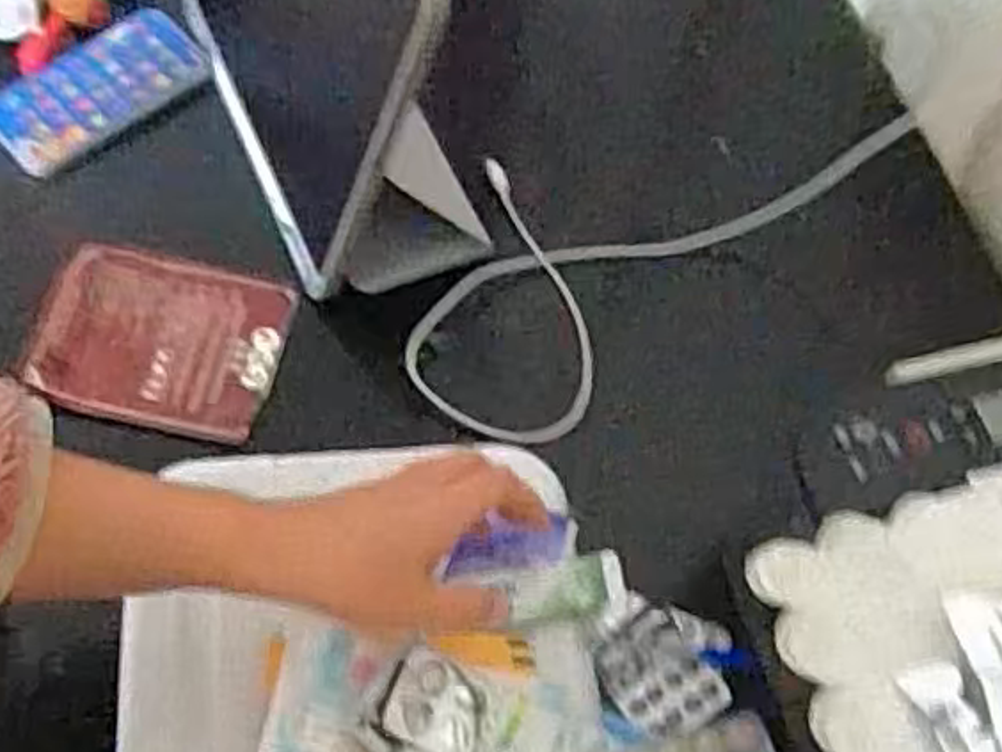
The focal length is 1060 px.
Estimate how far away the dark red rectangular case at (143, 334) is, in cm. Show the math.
Opposite edges: (39, 313), (279, 369)
Physical size: about 15.9 cm
Apparent size = sqrt((279 - 39)^2 + (369 - 313)^2) = 246 px
Distance from the camera = focal length * physical size / apparent size = 1060 * 15.9 / 246 = 68.5 cm
